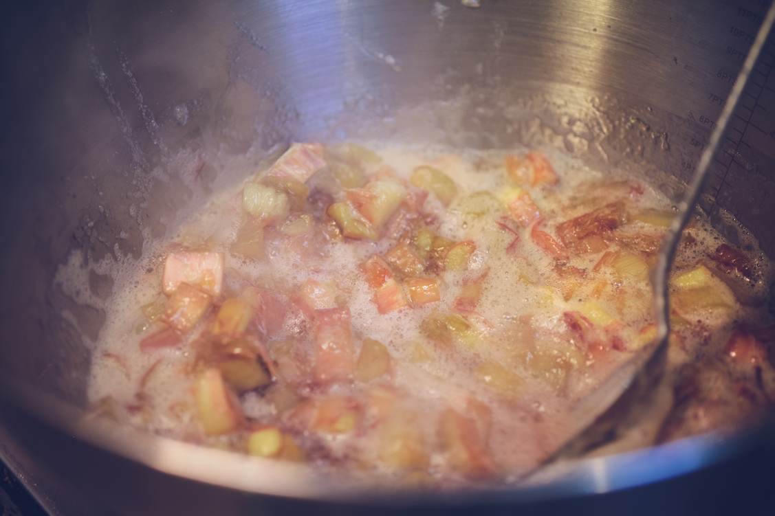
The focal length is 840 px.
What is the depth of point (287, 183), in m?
0.332
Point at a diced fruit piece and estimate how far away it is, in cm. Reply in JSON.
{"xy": [333, 345], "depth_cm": 28.6}
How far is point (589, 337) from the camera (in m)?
0.295
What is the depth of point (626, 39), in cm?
32.1
